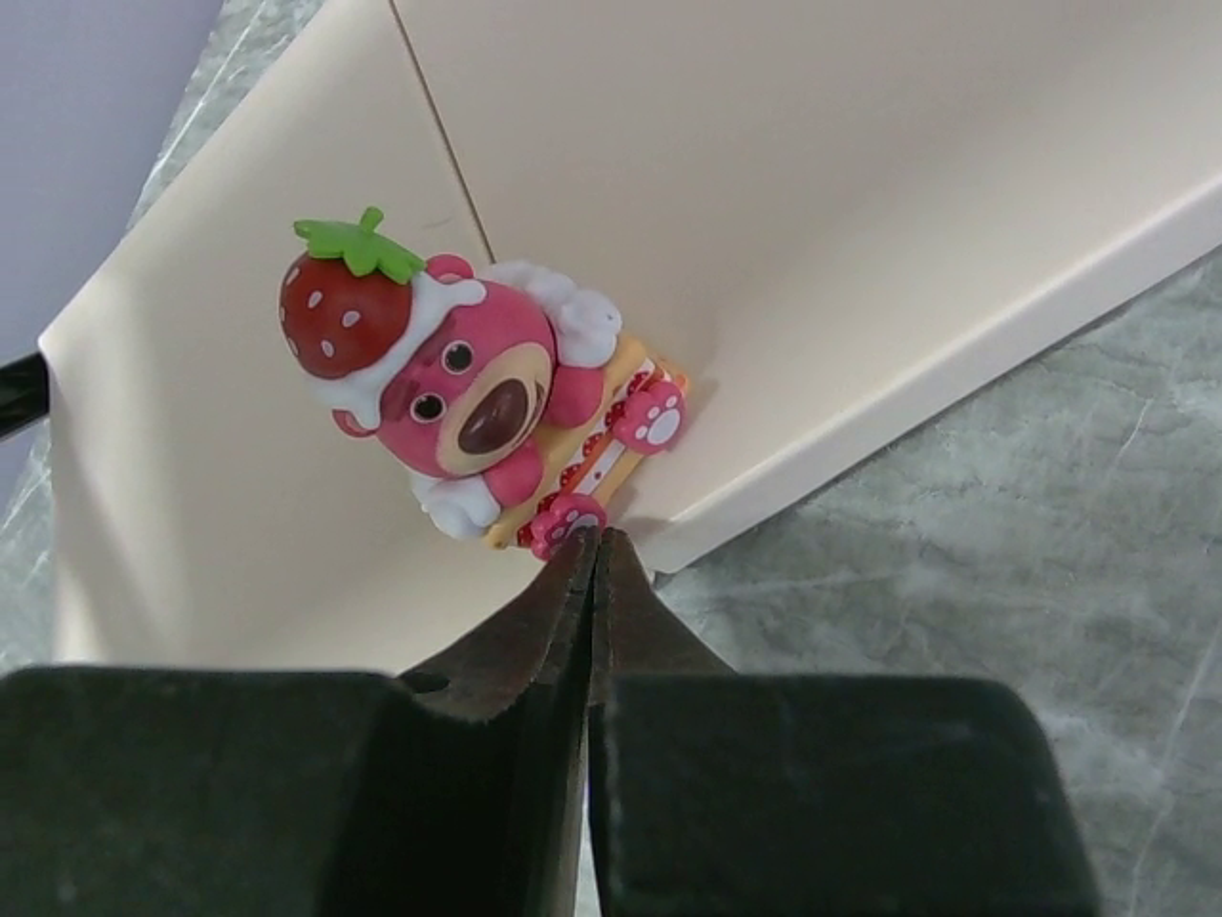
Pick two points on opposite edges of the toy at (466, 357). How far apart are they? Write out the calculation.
Real size ≈ 4.3 cm
Opposite edges: (382, 443), (553, 271)
Apparent size = √((553 − 382)² + (443 − 271)²) = 243 px
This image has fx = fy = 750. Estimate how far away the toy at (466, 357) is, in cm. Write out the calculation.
Depth = focal length × real size / apparent size = 750 × 4.3 / 243 = 13.3 cm
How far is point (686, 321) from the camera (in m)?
0.160
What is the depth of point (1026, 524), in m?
0.141
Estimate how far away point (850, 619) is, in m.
0.154
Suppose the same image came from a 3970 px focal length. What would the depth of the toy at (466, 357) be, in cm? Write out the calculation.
Depth = focal length × real size / apparent size = 3970 × 4.3 / 243 = 70.3 cm
